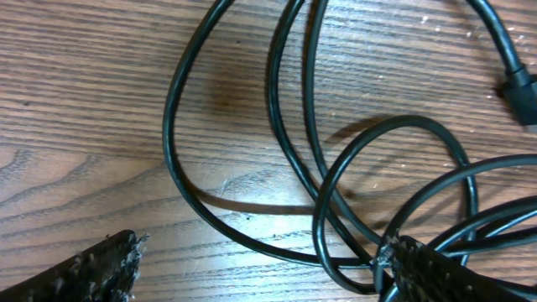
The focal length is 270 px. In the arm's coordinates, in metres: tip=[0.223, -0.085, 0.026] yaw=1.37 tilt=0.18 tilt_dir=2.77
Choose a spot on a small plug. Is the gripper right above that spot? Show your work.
Small plug: at (518, 88)
Where the gripper would land: (265, 200)
Error right in the picture: about 0.103 m
Error up in the picture: about 0.054 m
Picture right, in the arm's axes = (cos(yaw), sin(yaw)) = (cos(1.37), sin(1.37)) = (0.199, 0.980)
Picture up, in the arm's axes = (-sin(yaw), cos(yaw)) = (-0.980, 0.199)
Move = error right * picture right + error up * picture up = 0.103 * (0.199, 0.980) + 0.054 * (-0.980, 0.199) = (-0.032, 0.112) m
Goal = tip + move = (0.223, -0.085) + (-0.032, 0.112) = (0.191, 0.027) m
Length of the move = sqrt((-0.032)^2 + 0.112^2) = 0.116 m
Lined up (within 0.02 m)? 0.116 >= 0.02, so no
